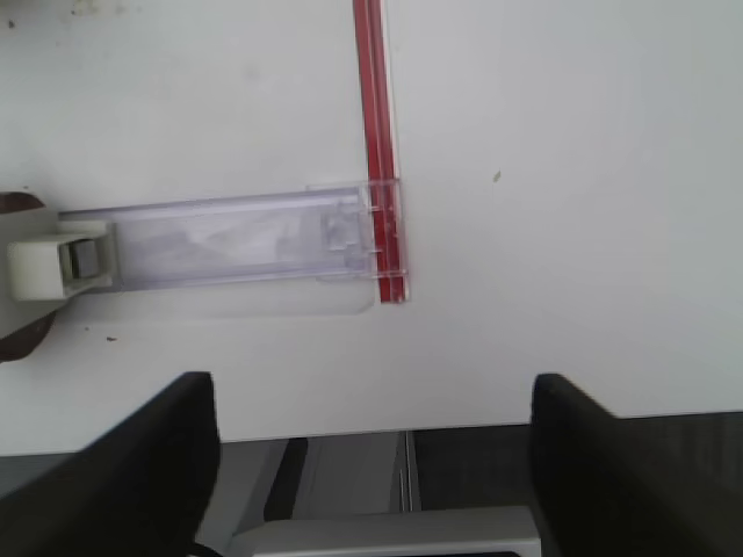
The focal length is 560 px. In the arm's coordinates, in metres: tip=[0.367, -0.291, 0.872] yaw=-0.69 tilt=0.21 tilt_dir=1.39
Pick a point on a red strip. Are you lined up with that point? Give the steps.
Red strip: at (388, 237)
Spot straight below the gripper: (400, 290)
Gap right in the picture: about -0.005 m
Gap up in the picture: about 0.022 m
Picture right, in the arm's axes = (cos(yaw), sin(yaw)) = (cos(-0.69), sin(-0.69)) = (0.771, -0.637)
Picture up, in the arm's axes = (-sin(yaw), cos(yaw)) = (0.637, 0.771)
Move = gap right * picture right + gap up * picture up = -0.005 * (0.771, -0.637) + 0.022 * (0.637, 0.771) = (0.010, 0.020) m
Target = tip + move = (0.367, -0.291) + (0.010, 0.020) = (0.377, -0.271) m
Length of the move = sqrt(0.010^2 + 0.020^2) = 0.022 m
Lined up (within 0.02 m)? 0.022 >= 0.02, so no
